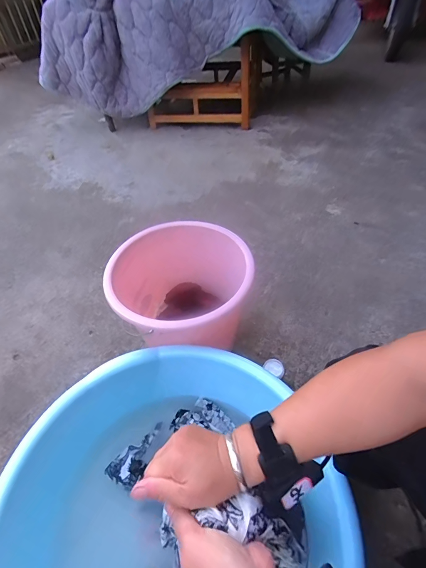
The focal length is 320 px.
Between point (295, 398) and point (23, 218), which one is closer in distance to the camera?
point (295, 398)

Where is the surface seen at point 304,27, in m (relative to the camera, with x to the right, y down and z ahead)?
(0.462, -1.293, 1.602)

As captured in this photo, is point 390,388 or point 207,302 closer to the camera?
point 390,388

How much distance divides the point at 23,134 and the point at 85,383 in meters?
1.945

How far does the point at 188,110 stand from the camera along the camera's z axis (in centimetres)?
179.8

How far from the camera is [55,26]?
5.076 ft

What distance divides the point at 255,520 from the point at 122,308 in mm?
437

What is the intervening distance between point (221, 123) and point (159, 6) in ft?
1.899

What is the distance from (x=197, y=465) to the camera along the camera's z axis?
0.312m

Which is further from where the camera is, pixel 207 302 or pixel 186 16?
pixel 186 16

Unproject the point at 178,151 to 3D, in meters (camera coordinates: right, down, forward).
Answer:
(-0.171, -0.651, 1.569)

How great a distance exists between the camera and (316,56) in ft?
5.516

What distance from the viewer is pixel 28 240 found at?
1252 millimetres

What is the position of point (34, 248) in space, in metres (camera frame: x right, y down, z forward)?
(-0.691, -0.136, 1.230)

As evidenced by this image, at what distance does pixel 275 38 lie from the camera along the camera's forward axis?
4.991ft

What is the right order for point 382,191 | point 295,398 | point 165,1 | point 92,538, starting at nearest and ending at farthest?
point 295,398
point 92,538
point 382,191
point 165,1

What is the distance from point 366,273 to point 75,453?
93.2 cm

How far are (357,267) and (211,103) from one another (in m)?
1.265

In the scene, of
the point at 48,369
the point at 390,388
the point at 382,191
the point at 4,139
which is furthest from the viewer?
the point at 4,139

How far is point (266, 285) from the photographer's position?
41.06 inches

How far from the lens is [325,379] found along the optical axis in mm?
329

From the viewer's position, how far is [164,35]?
1.496m

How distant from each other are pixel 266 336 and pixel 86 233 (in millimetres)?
825
